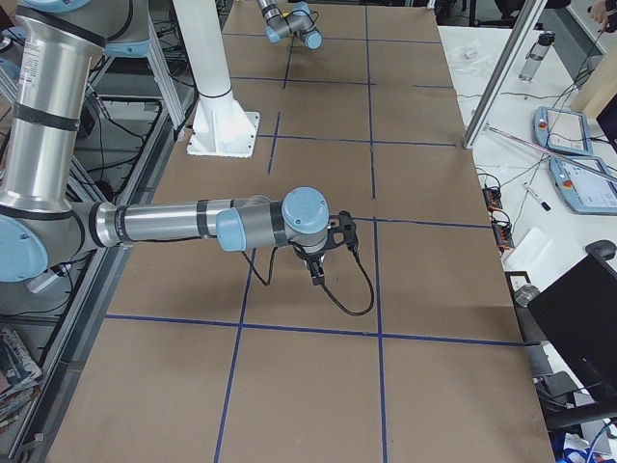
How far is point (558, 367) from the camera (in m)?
1.05
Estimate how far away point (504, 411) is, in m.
0.90
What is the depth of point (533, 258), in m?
1.25
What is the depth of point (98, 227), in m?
0.71
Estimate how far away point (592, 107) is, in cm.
167.2
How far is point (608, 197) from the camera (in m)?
1.42
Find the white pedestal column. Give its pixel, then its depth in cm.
(220, 126), 137.1 cm
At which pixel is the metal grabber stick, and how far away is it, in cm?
(514, 138), 163.0 cm
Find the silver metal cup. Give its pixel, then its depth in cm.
(525, 293), 110.0 cm
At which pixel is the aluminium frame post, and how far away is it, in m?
(529, 16), 1.016 m
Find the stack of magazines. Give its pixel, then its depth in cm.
(19, 374), 151.9 cm
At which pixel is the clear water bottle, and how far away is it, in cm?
(538, 51), 181.1 cm
